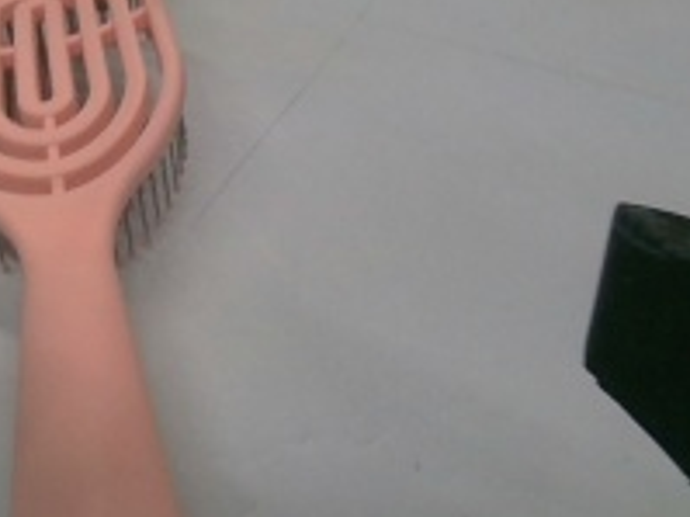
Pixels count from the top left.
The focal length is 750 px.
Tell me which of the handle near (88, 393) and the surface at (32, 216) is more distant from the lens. The farther one is the surface at (32, 216).
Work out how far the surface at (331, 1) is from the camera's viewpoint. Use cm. Estimated at 30.1 cm.
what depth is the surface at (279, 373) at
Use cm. 17.2 cm.
